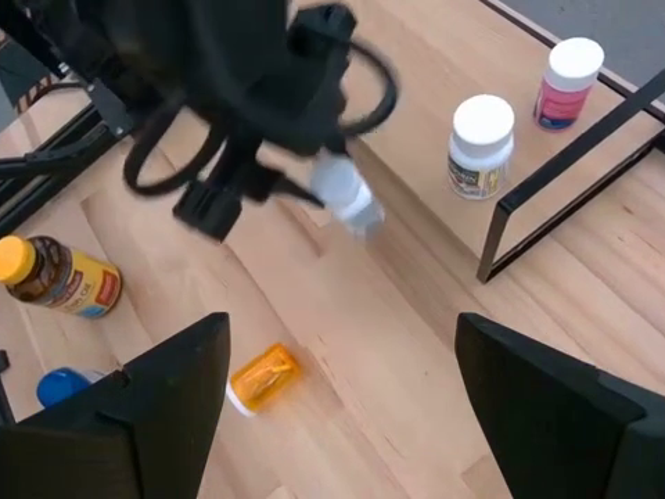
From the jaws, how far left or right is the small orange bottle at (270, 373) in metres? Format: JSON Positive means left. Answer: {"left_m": 0.043}
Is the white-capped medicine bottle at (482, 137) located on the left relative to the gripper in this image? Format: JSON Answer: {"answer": false}
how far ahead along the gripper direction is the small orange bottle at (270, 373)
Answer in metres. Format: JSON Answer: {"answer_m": 0.267}
